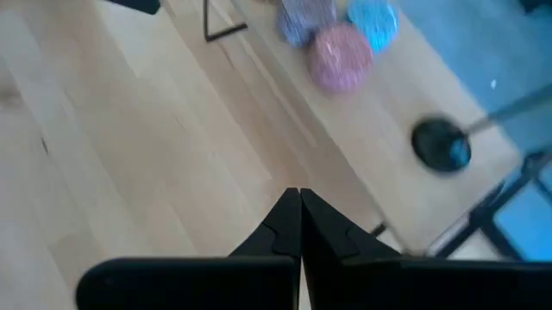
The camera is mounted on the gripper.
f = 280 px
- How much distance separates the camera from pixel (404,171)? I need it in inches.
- Approx. 11.4 in
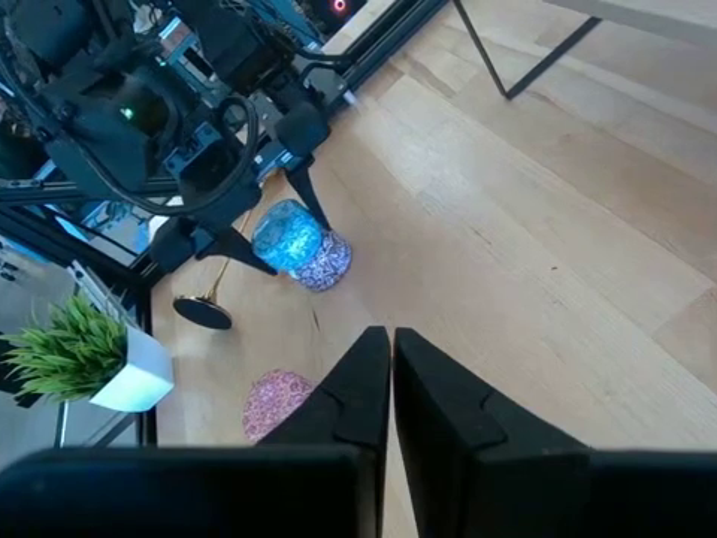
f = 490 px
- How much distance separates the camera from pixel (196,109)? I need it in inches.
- Approx. 14.3 in
